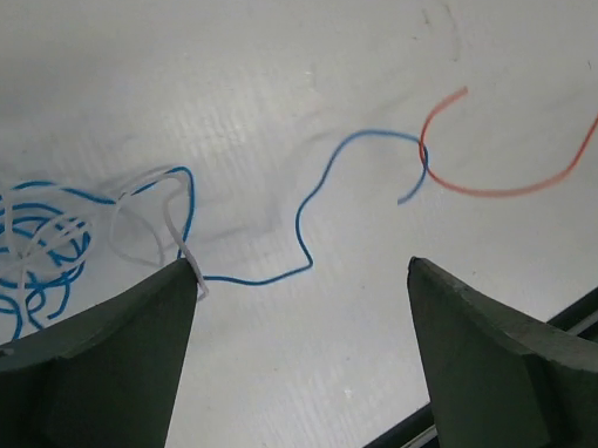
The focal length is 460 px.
Of pixel x=399, y=409 and pixel x=38, y=398, the shallower in depth is pixel x=38, y=398.
The depth of pixel x=460, y=380 is 10 cm.
Looking through the camera, pixel x=53, y=46 is about 19 cm away.
